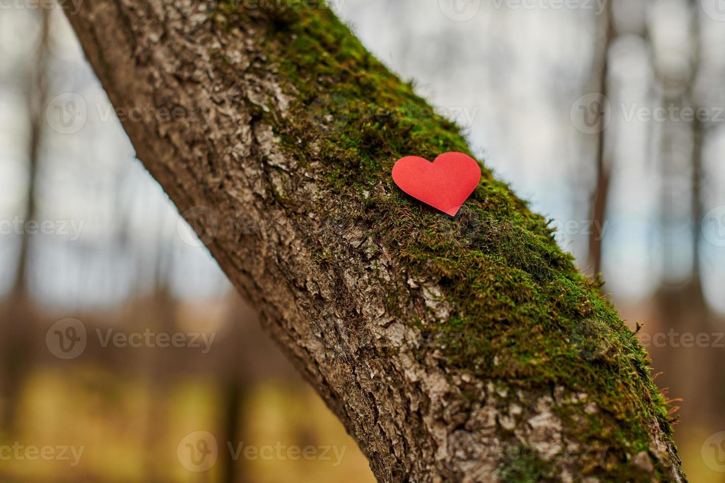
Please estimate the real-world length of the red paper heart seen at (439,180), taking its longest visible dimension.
About 0.043 m
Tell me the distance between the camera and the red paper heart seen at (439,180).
About 0.238 m
